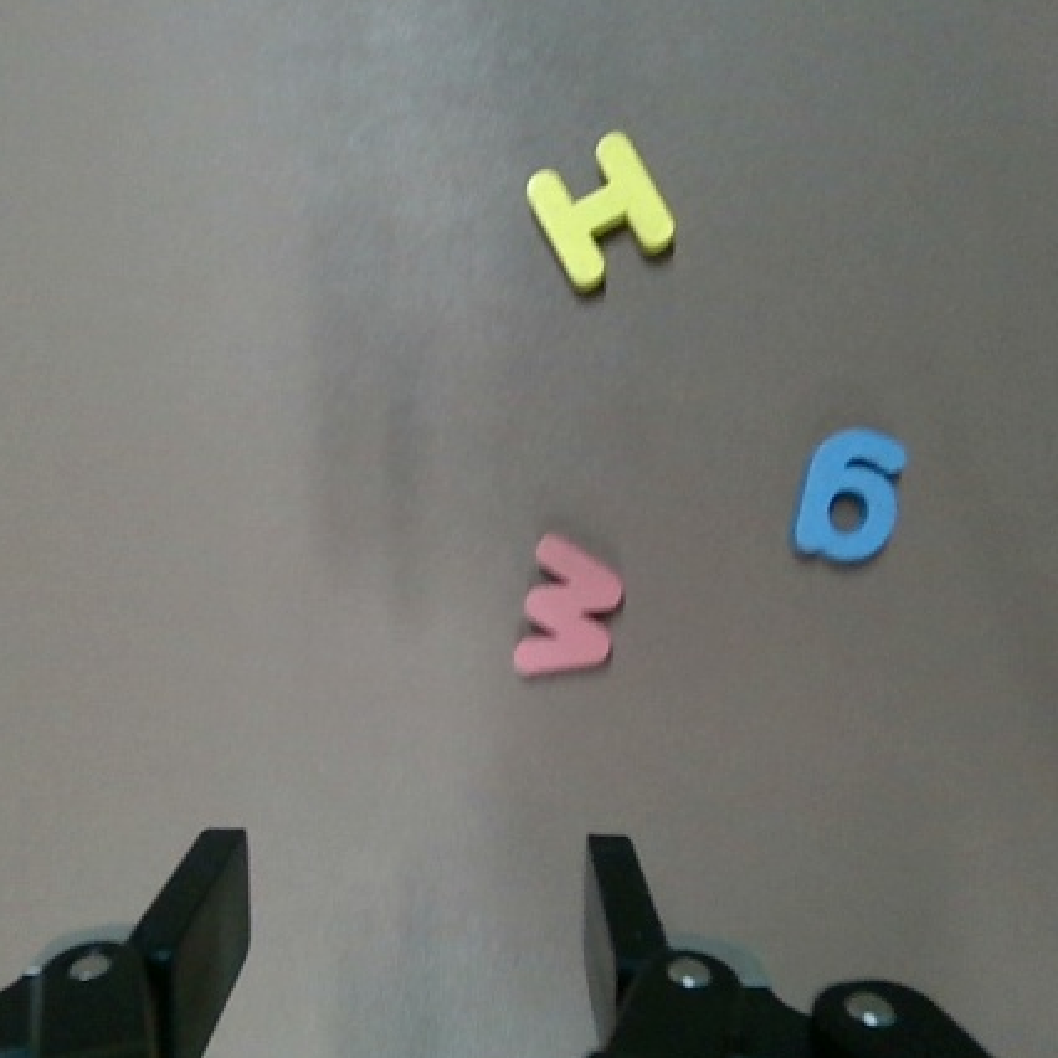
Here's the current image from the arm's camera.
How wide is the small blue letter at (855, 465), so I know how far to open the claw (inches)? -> 0.9 inches
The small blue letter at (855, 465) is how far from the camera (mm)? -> 248 millimeters
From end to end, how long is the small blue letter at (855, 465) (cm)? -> 3.4 centimeters
